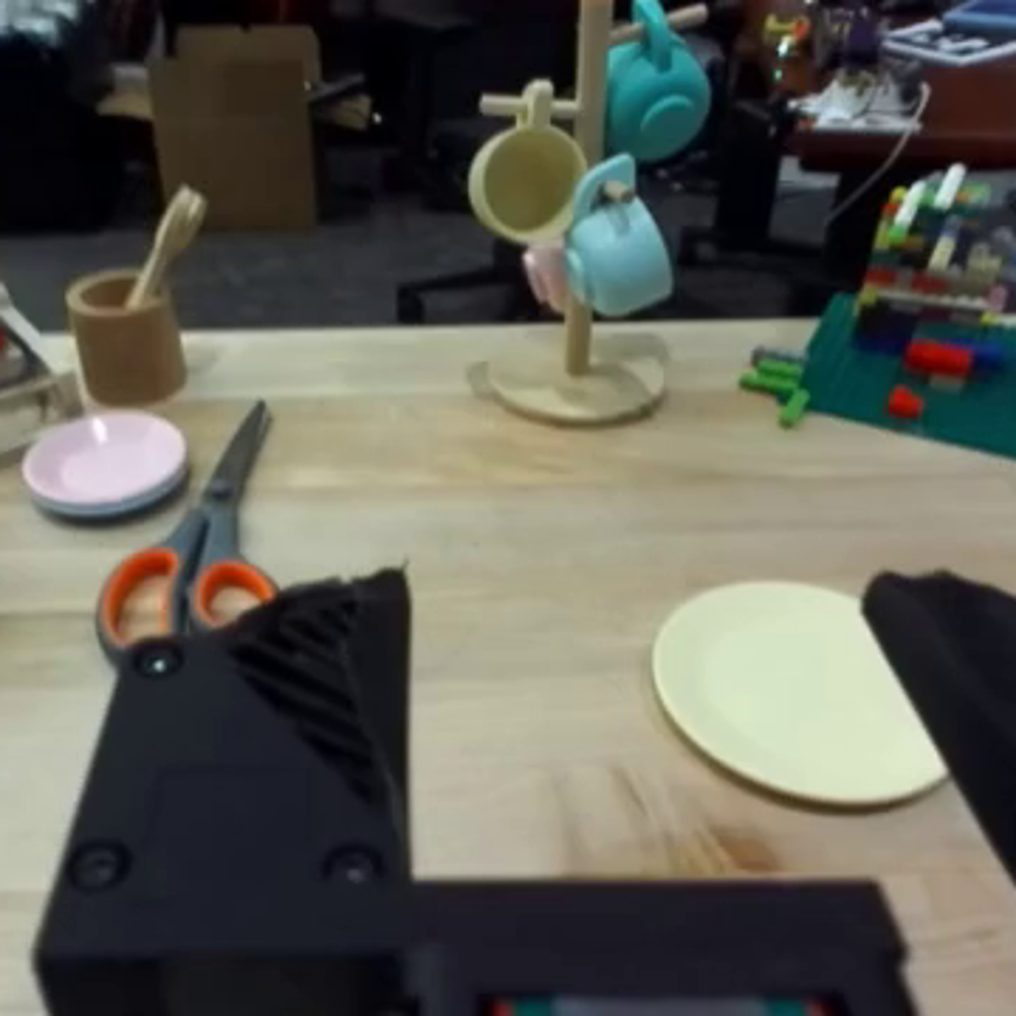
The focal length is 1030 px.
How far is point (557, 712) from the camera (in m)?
0.40
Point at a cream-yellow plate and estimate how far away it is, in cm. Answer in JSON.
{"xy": [774, 681], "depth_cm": 40.6}
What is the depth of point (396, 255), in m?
2.96
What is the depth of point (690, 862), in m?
0.34
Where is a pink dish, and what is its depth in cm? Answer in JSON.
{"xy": [105, 461], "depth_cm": 52.3}
